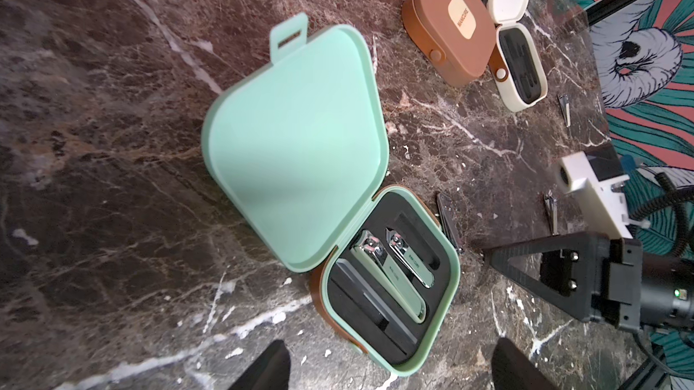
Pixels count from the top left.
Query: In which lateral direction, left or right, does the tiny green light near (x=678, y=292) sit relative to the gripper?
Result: I'm going with right.
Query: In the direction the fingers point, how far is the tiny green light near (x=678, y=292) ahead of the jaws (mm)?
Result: 102 millimeters from the fingertips.
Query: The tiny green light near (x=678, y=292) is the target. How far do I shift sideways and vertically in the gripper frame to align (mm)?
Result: Shift 227 millimeters to the right and 77 millimeters down.
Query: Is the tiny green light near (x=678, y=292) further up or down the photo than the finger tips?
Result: In the photo, the tiny green light near (x=678, y=292) appears further up.
